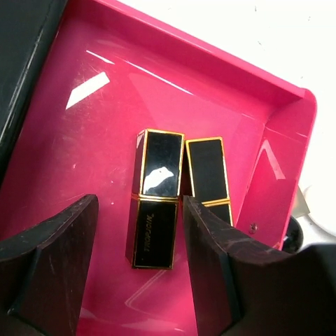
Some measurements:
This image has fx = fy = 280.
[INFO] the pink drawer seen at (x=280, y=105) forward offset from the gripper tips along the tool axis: 5.7 centimetres
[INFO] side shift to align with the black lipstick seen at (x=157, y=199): right: 1.0 centimetres
